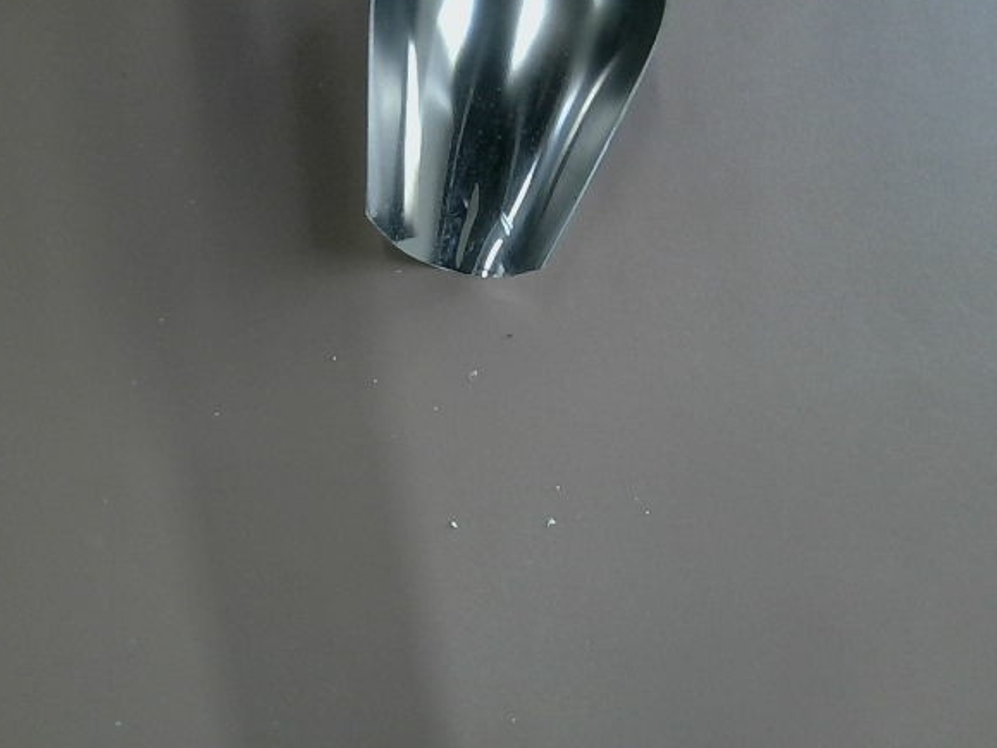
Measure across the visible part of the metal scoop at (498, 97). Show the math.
Actual size ≈ 9.1 cm
Opposite edges: (367, 96), (628, 99)
Apparent size = √((628 - 367)² + (99 - 96)²) = 261 px
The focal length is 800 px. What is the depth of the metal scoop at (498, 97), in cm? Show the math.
Distance from the camera = focal length × actual size / apparent size = 800 × 9.1 / 261 = 27.9 cm
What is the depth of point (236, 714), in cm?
33.9
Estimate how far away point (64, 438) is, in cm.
32.9
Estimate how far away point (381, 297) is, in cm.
31.5
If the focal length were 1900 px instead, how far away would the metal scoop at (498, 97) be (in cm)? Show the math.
Distance from the camera = focal length × actual size / apparent size = 1900 × 9.1 / 261 = 66.2 cm
